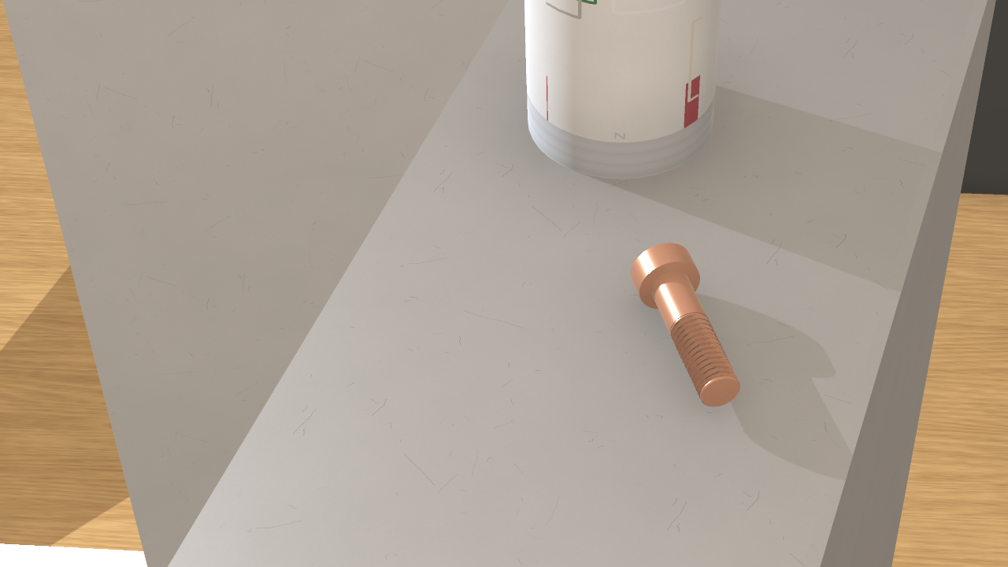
I need to know which is nearer the camera, point [320, 239] or the bolt at pixel [685, 319]. Answer: the bolt at pixel [685, 319]
ok so point [911, 560] and point [783, 502], which one is further away from the camera in this shot Answer: point [911, 560]
Could you tell me how far apart point [783, 502] and the bolt at pixel [685, 319] really are? Answer: 6.1 centimetres
Report the depth value at point [183, 131]. Answer: 80.3 centimetres
What depth would a depth sensor at the camera report for point [264, 480]? Answer: 51.2 centimetres
How much distance lies between point [637, 161] and point [709, 149], point to point? Answer: 2.9 centimetres
Camera distance of point [709, 149]? Answer: 60.8 centimetres
